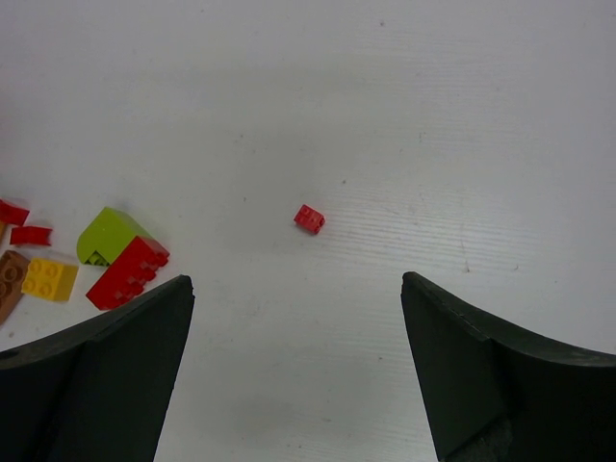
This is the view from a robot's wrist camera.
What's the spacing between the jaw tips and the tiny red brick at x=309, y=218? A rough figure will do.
162 mm

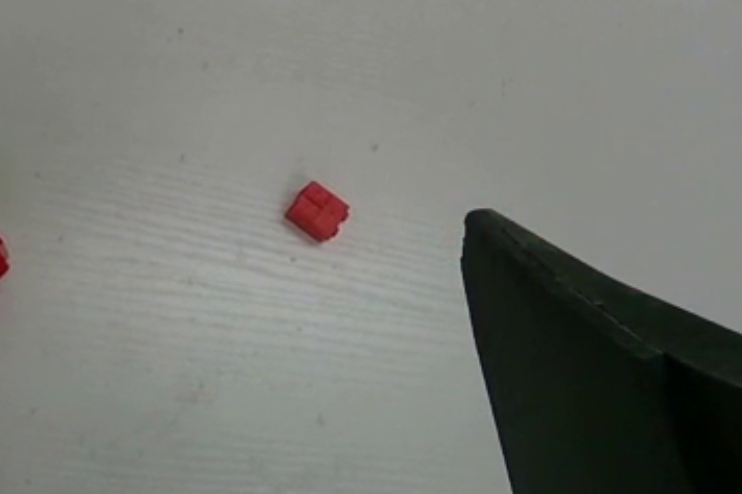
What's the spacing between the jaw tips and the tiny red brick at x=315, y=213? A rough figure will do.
195 mm

